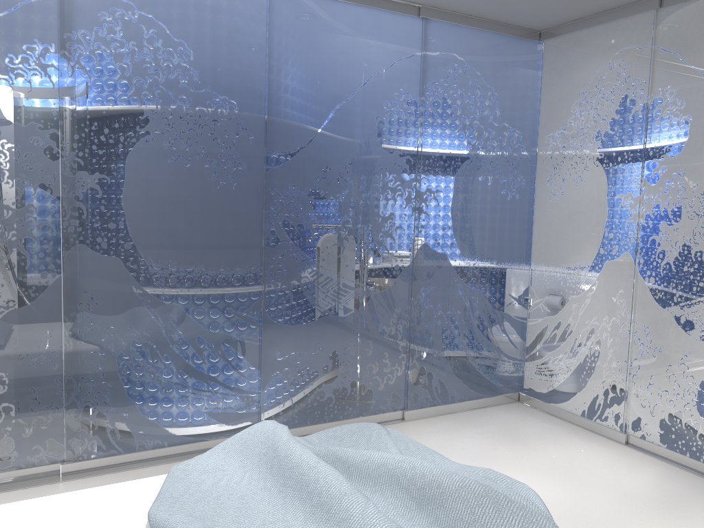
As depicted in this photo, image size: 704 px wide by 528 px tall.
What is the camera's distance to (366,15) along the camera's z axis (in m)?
3.74

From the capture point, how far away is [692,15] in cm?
345

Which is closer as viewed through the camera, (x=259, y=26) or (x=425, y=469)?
(x=425, y=469)

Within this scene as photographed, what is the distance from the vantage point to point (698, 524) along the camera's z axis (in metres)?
2.90

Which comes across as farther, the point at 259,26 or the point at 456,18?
the point at 456,18

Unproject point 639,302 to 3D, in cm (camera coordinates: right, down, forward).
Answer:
(178, 24, 378)

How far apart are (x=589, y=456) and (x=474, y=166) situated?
201 cm

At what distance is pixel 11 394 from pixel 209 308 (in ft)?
3.49

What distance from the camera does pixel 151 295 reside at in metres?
3.31

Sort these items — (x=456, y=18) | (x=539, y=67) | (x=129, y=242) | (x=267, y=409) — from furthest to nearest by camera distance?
(x=539, y=67), (x=456, y=18), (x=267, y=409), (x=129, y=242)

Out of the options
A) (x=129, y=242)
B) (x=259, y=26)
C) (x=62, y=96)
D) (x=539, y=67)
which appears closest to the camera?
(x=62, y=96)

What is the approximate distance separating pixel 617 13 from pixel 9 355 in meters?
4.03

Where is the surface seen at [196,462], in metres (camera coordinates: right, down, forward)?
(-0.60, 0.76, 2.34)

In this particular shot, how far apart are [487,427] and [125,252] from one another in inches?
101

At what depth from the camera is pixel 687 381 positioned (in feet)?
11.5

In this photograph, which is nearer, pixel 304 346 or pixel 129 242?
pixel 129 242

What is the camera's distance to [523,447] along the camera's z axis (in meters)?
3.77

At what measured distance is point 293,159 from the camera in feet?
11.8

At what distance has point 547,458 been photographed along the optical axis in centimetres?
362

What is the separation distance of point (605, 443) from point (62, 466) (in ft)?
10.5

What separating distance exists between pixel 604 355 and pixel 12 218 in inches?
140

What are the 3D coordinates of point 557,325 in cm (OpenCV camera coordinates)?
(146, 44, 432)

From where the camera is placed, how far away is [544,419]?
4305 millimetres
